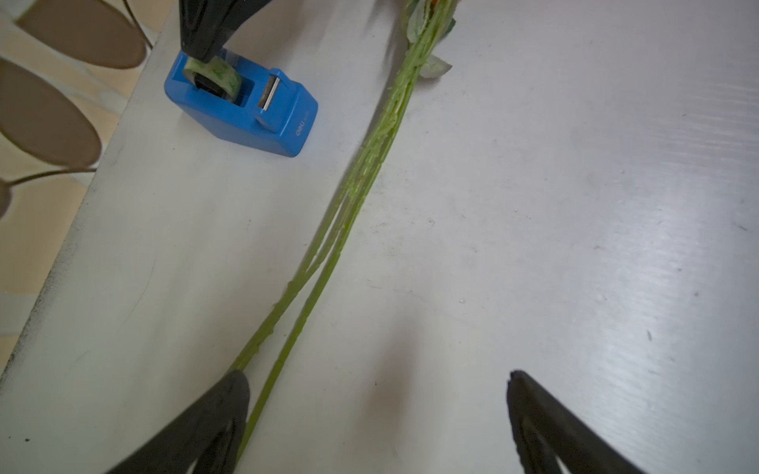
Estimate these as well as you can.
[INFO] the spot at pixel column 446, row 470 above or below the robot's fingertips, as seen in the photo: below
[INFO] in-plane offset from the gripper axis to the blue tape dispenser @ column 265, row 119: 8.3 cm left / 7.2 cm up
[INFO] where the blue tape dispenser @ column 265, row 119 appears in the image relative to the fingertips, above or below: above
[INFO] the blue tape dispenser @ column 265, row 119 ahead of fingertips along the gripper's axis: 14.7 cm
